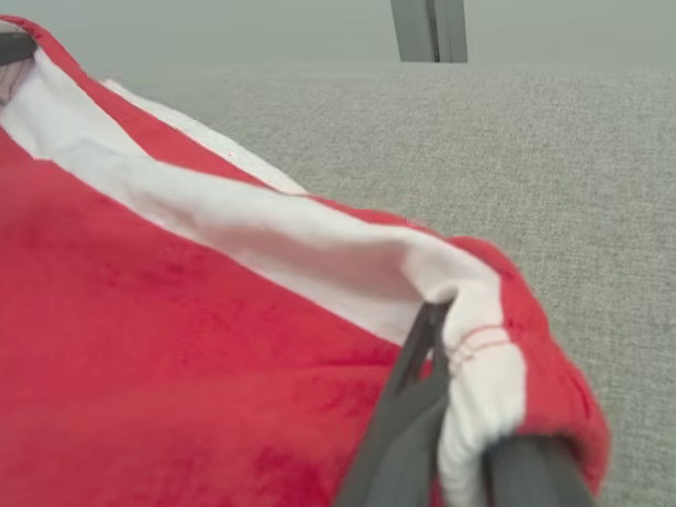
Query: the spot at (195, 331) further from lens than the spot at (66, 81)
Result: No.
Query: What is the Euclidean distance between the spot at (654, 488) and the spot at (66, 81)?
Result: 26.6 cm.
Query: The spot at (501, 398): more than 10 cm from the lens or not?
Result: No.
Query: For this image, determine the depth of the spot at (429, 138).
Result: 22.0 cm.
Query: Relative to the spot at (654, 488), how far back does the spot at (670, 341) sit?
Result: 2.3 cm.
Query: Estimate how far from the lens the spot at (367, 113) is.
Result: 24.9 cm.
